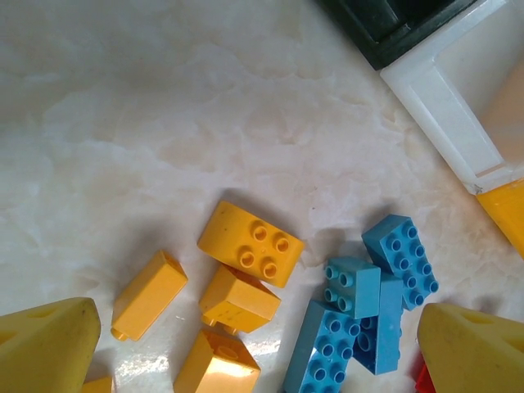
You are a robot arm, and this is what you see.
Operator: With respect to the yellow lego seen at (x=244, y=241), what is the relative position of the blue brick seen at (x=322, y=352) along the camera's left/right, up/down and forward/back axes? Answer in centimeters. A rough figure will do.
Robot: right: 5 centimetres, down: 7 centimetres, forward: 2 centimetres
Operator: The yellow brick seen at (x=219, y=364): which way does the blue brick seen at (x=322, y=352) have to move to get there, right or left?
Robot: left
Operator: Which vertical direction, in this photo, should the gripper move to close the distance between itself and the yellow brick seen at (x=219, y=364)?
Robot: down
